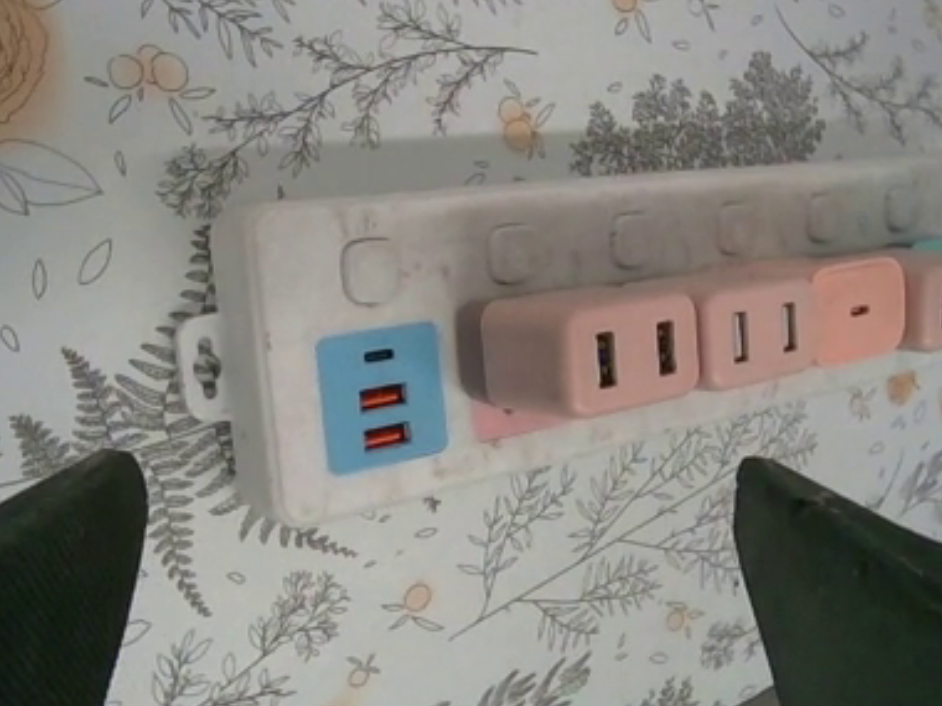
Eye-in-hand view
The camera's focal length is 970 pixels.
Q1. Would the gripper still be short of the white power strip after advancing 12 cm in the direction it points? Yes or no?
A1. no

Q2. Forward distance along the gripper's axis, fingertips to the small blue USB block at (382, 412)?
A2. 6.1 cm

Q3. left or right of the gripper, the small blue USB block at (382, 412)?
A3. left

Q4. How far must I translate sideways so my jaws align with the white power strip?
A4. left 3.0 cm

